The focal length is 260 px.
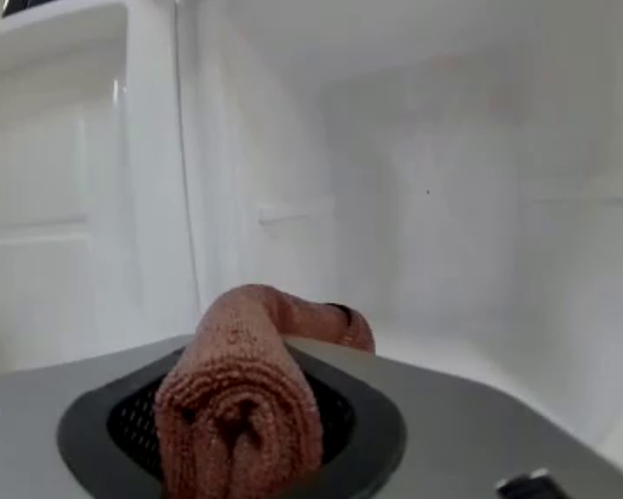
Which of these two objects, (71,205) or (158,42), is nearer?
(158,42)

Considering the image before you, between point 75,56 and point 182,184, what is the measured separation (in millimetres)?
157

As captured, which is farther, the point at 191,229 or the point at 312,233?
the point at 312,233

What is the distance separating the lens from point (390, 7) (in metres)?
0.149

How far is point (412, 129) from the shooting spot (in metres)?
0.248

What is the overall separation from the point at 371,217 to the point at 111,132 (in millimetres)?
256

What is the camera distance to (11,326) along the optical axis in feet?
0.451

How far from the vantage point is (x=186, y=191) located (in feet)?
0.452

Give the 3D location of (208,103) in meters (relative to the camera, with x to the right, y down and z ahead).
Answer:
(-0.060, -0.089, 0.133)

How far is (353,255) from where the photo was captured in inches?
11.61

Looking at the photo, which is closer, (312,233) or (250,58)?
(250,58)

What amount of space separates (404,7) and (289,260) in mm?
219

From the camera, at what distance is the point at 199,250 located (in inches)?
5.82

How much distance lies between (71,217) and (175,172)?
104 mm

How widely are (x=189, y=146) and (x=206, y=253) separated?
67mm

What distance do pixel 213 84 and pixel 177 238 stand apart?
3.92 inches

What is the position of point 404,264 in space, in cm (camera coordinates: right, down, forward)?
(9.6, 1.7, 28.2)

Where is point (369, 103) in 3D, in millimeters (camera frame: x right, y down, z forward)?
(68, -149, 253)

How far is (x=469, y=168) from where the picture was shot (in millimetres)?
239

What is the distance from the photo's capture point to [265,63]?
6.84 inches

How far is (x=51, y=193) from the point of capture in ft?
0.438
